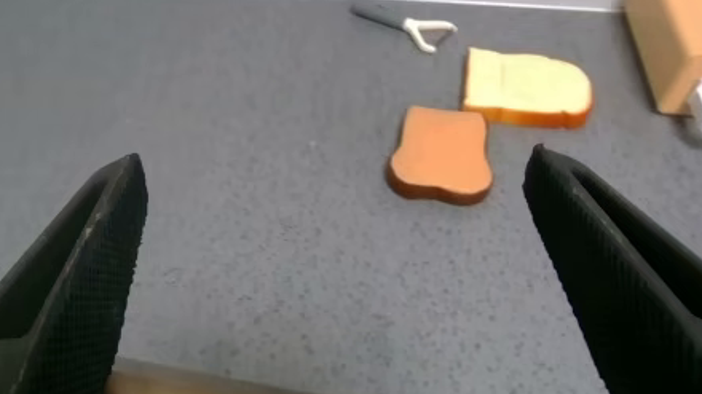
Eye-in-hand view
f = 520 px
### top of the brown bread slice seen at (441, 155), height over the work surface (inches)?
The top of the brown bread slice seen at (441, 155) is 0.9 in above the work surface.

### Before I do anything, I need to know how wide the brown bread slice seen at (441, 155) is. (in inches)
The breadth of the brown bread slice seen at (441, 155) is about 3.5 in.

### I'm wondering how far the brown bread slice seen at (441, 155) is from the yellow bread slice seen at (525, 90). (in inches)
Between the yellow bread slice seen at (525, 90) and the brown bread slice seen at (441, 155), the distance is 5.6 in.

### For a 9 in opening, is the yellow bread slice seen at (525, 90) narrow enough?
Yes

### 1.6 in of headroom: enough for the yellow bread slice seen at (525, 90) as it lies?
Yes

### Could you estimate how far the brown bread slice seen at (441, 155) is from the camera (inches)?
Measured from the camera, the brown bread slice seen at (441, 155) is 19.6 in away.

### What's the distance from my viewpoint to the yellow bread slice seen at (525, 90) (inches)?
From the lens, the yellow bread slice seen at (525, 90) is about 21.8 in away.

